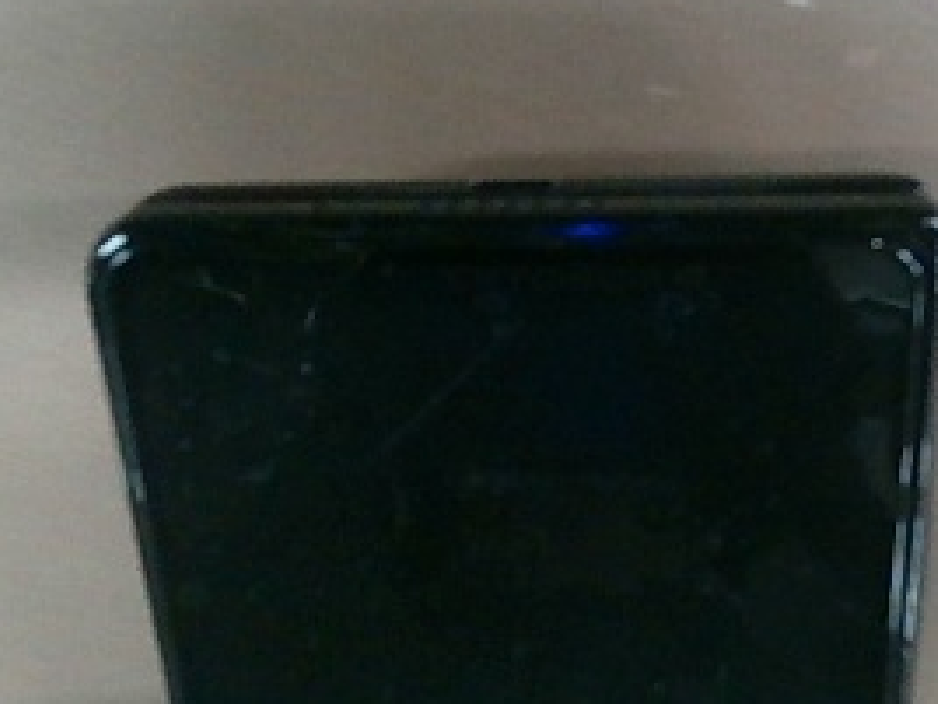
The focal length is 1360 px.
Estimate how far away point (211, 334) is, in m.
0.110
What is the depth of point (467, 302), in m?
0.109
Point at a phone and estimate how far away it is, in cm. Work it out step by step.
Pixel: (530, 478)
Opposite edges: (169, 681), (904, 681)
Size in pixels = 904 − 169 = 735 px
Actual size ≈ 6.7 cm
Distance from the camera = focal length × actual size ÷ size in pixels = 1360 × 6.7 ÷ 735 = 12.4 cm
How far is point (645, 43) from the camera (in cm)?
13.3
